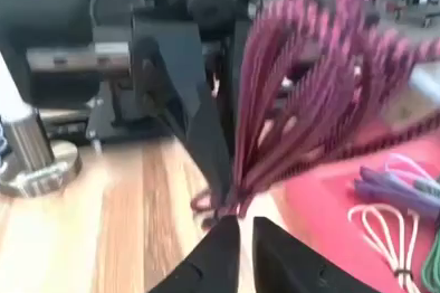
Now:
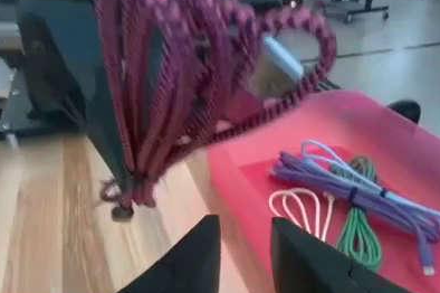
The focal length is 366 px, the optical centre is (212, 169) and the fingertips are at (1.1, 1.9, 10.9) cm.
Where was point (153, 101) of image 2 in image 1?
[285, 122]
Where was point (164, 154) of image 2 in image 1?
[279, 173]
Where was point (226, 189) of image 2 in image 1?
[301, 201]
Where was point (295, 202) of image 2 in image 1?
[376, 219]
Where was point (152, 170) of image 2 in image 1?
[260, 186]
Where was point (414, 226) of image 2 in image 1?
out of view
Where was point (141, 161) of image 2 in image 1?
[251, 177]
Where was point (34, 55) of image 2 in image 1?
[141, 72]
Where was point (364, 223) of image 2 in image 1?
out of view
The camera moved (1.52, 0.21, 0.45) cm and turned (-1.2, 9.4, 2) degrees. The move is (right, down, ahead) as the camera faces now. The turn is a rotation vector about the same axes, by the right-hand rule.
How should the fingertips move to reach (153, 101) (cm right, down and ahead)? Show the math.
Same point in image 1: (285, 122)
Lens distortion: small
With the camera's turn undone = (285, 122) rotated by (1.2, -9.4, -2) degrees = (222, 114)
Disparity in x = 222 - 153 = 69 px
Pixels from centre = 222 - 212 = 10 px
Depth = (focal length * move right - pixels from centre * move ahead) / disparity = (366 * 1.52 - 10 * 0.45) / 69 = (556.32 - 4.5) / 69 = 551.82 / 69 = 8.0 cm
Right of the camera = (x - centre x) * depth / focal length = (153 - 212) * 8.0 / 366 = -1.3 cm
Down from the camera = (y - centre y) * depth / focal length = (101 - 169) * 8.0 / 366 = -1.5 cm
Offset = (right, down, depth) - fingertips = (-1.3, -1.5, 8.0) - (1.1, 1.9, 10.9) = (-2.4, -3.4, -2.9) cm
Is that point where the fingertips would close? no
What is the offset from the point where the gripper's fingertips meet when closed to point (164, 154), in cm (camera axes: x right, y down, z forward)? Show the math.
Same point in image 1: (279, 173)
Lens distortion: small
With the camera's turn undone = (279, 173) rotated by (1.2, -9.4, -2) degrees = (218, 164)
Disparity in x = 218 - 164 = 54 px
Pixels from centre = 218 - 212 = 6 px
Depth = (focal length * move right - pixels from centre * move ahead) / disparity = (366 * 1.52 - 6 * 0.45) / 54 = (556.32 - 2.7) / 54 = 553.62 / 54 = 10.3 cm
Right of the camera = (x - centre x) * depth / focal length = (164 - 212) * 10.3 / 366 = -1.4 cm
Down from the camera = (y - centre y) * depth / focal length = (154 - 169) * 10.3 / 366 = -0.4 cm
Offset = (right, down, depth) - fingertips = (-1.4, -0.4, 10.3) - (1.1, 1.9, 10.9) = (-2.5, -2.3, -0.6) cm
Is that point where the fingertips would close? no
